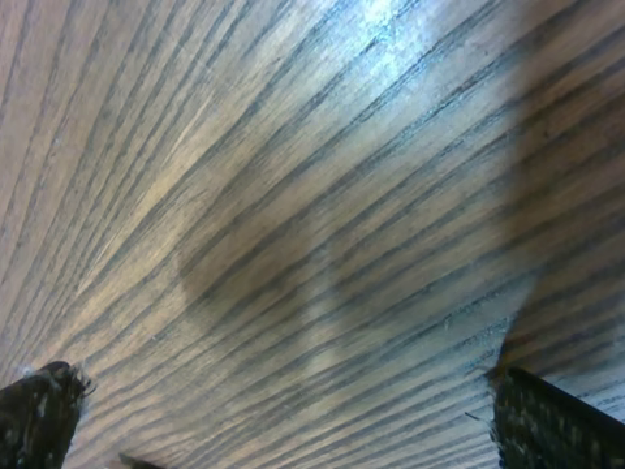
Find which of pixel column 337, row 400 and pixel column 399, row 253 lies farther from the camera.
Of the two, pixel column 337, row 400 and pixel column 399, row 253, the farther is pixel column 337, row 400.
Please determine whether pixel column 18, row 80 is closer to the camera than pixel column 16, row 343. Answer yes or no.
Yes.
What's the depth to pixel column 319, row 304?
From the lens, pixel column 319, row 304 is about 11.2 centimetres away.
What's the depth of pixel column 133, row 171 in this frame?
The distance between the lens and pixel column 133, row 171 is 11.6 centimetres.
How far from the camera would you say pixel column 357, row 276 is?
Pixel column 357, row 276 appears at a camera distance of 10.5 centimetres.
